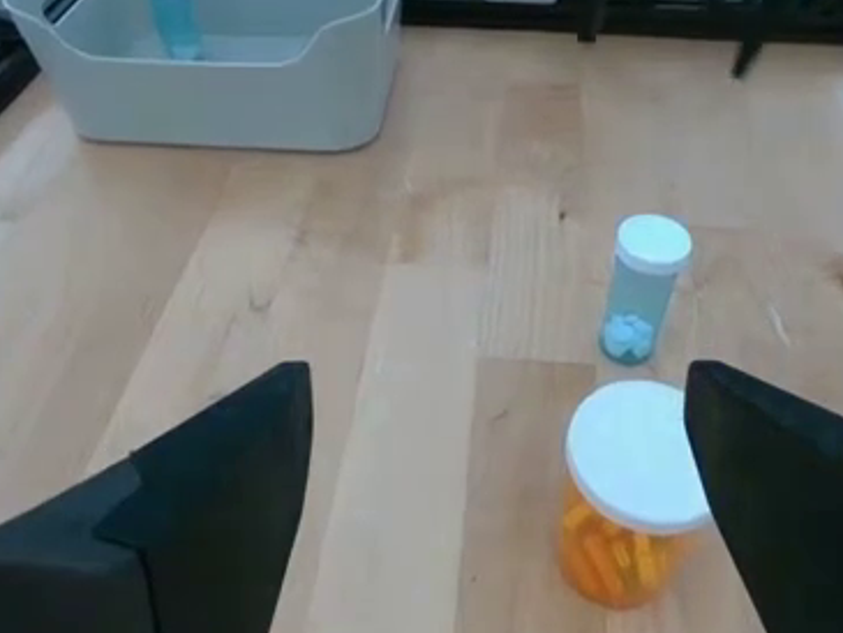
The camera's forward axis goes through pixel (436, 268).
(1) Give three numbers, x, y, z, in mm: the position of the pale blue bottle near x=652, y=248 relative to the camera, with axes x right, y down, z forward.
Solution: (78, -7, 268)
